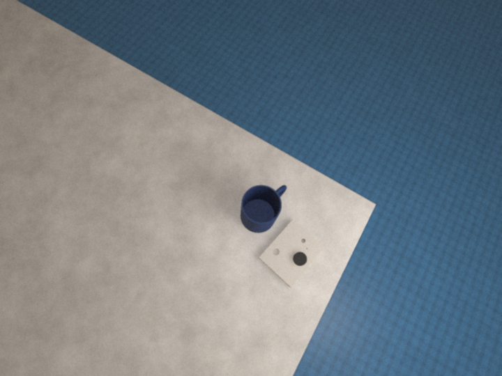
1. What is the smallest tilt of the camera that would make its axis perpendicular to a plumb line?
71 degrees.
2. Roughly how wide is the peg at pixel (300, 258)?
0.030 m.
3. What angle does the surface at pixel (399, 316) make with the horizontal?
0 degrees.
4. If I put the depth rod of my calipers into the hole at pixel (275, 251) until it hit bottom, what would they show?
0.005 m.
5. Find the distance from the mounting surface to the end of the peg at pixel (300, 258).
0.006 m.
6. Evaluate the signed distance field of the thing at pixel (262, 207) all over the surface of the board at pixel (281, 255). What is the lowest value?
0.024 m.
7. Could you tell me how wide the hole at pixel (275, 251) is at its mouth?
0.015 m.
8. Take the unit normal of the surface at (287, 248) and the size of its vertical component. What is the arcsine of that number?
90 degrees.
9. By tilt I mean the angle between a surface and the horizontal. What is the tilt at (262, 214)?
0 degrees.
